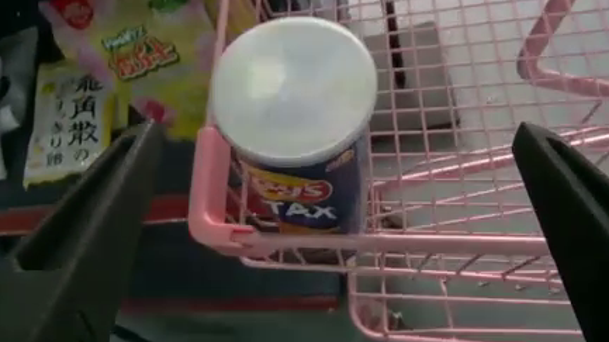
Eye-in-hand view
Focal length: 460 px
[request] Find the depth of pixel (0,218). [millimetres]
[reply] approximately 612 mm
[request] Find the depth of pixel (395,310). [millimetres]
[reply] approximately 900 mm
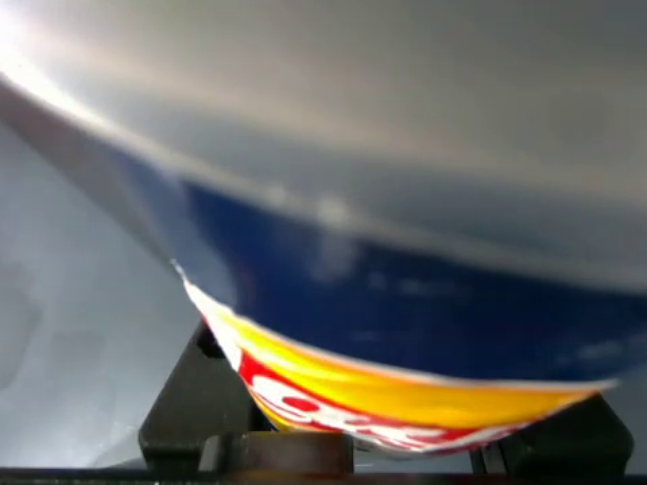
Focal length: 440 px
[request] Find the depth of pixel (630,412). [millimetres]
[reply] approximately 192 mm
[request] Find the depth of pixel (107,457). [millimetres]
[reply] approximately 190 mm
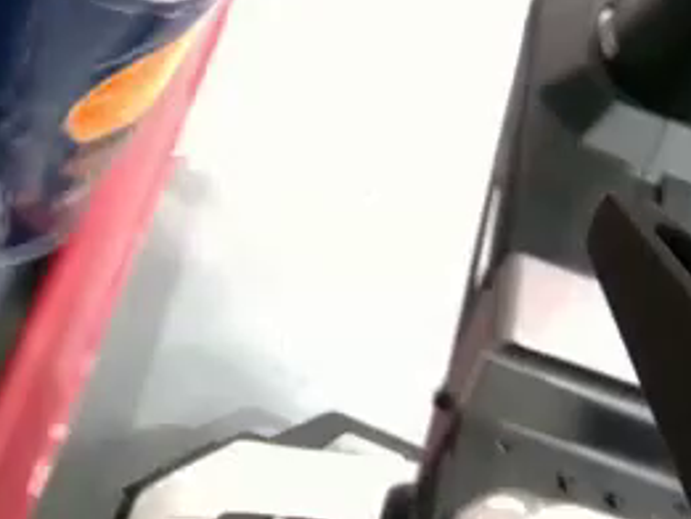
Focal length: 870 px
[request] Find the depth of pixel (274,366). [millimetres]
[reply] approximately 1263 mm
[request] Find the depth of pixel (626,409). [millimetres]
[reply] approximately 447 mm
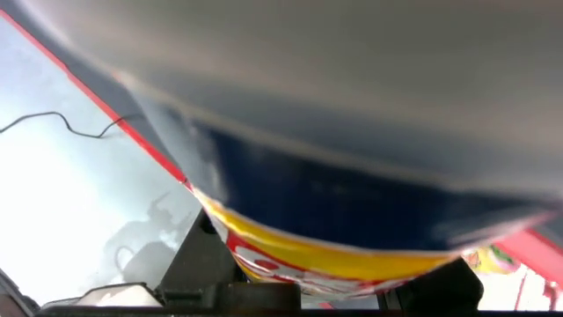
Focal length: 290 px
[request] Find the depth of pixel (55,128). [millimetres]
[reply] approximately 1335 mm
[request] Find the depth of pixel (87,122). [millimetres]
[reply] approximately 1350 mm
